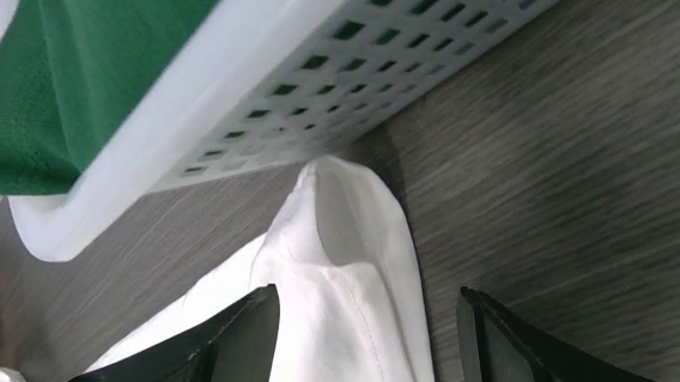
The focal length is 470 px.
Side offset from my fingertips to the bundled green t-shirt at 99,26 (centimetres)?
left 5.4
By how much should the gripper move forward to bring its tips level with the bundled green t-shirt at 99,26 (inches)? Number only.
0.5
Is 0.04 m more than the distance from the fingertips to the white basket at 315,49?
nope
